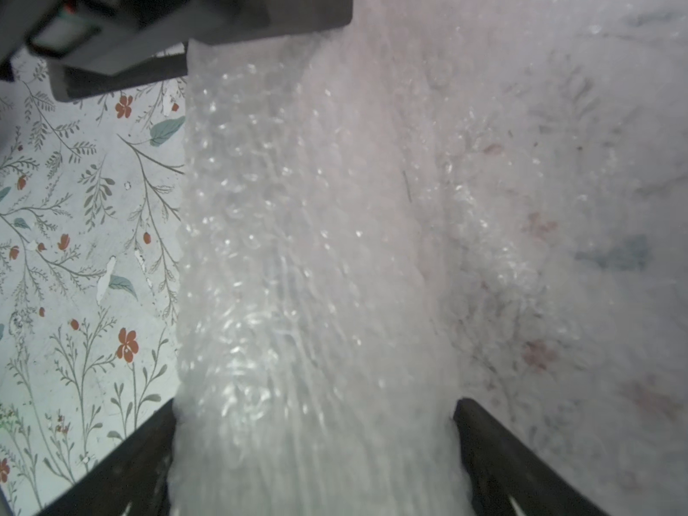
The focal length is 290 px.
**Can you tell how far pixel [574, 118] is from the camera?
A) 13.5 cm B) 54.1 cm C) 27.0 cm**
A

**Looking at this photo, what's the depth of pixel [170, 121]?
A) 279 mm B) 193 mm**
B

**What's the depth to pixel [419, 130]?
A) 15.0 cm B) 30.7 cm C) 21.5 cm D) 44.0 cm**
A

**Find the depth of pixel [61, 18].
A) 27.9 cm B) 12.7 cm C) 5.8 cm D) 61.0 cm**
C

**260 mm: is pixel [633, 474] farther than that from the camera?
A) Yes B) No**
B

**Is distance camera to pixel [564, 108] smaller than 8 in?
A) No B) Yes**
B

